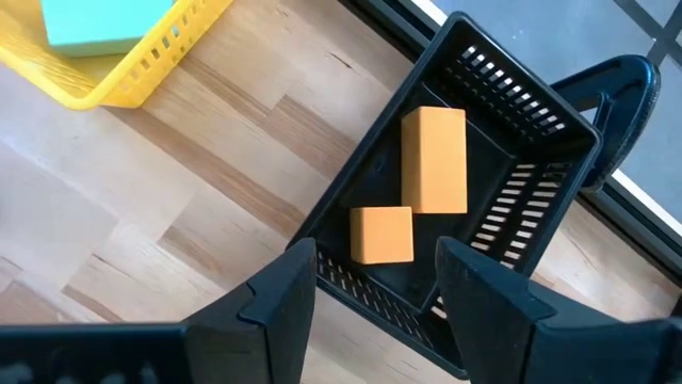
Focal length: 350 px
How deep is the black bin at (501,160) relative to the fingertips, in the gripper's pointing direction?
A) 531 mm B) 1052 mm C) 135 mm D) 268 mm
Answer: C
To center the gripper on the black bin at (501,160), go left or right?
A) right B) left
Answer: A
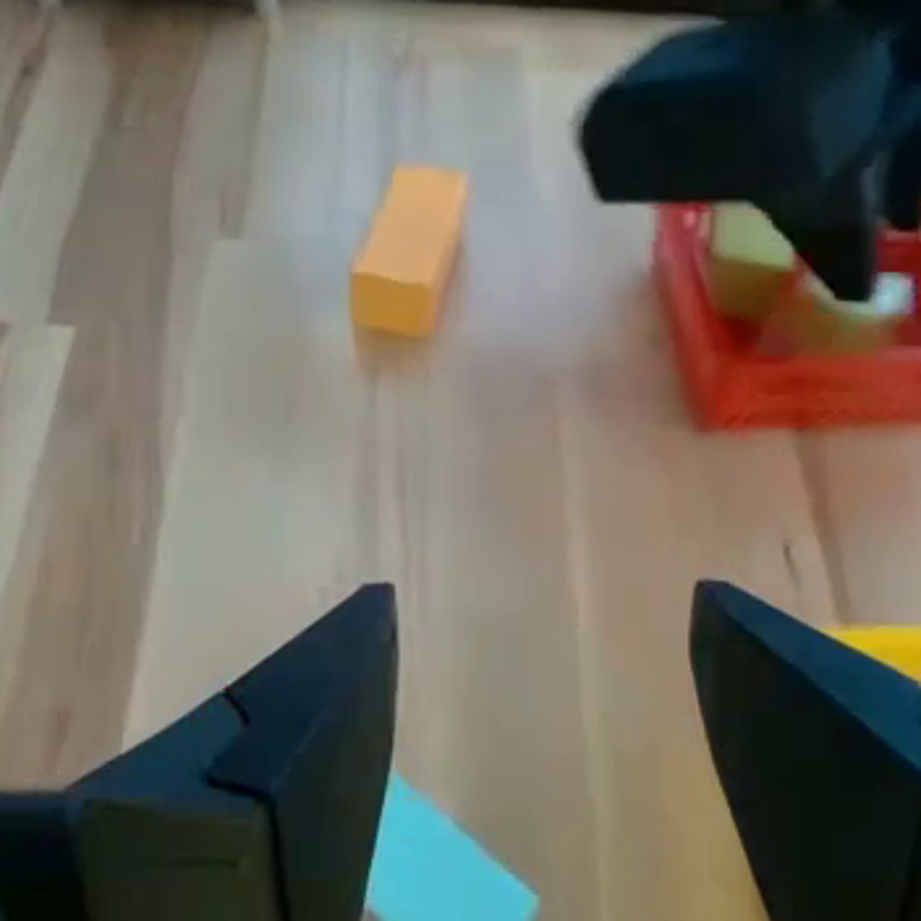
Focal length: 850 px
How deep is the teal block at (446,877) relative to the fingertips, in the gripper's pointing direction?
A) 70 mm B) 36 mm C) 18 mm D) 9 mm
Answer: A
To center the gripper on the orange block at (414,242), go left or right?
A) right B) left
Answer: B
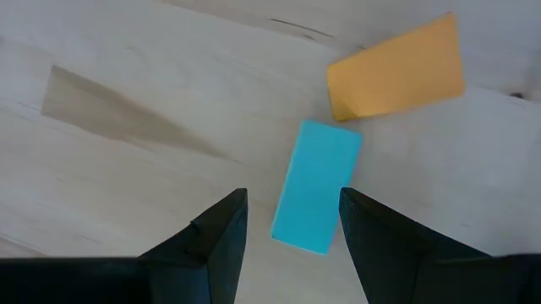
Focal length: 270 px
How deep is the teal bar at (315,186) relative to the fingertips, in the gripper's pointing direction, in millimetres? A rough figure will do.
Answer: 19 mm
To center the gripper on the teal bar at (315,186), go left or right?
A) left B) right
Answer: B
